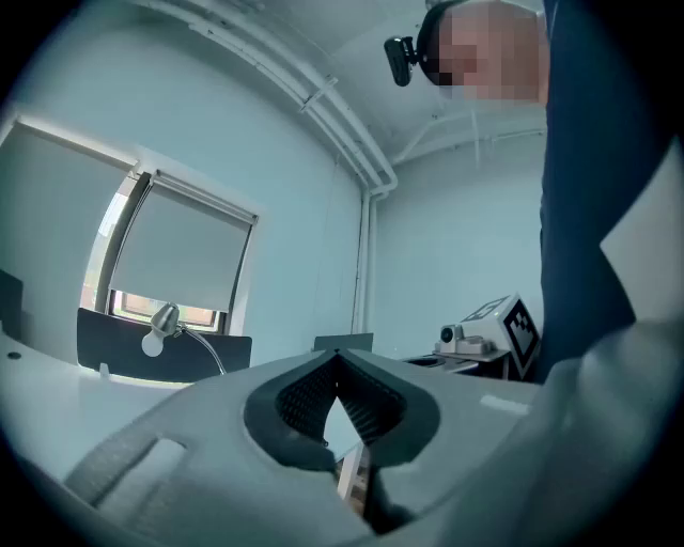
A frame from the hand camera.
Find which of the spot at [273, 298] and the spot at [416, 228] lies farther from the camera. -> spot at [416, 228]
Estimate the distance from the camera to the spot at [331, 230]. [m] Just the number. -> 1.47
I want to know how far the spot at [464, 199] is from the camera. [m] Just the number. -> 1.49
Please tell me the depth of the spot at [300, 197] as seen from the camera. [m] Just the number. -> 1.21
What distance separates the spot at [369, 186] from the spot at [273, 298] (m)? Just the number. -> 1.81
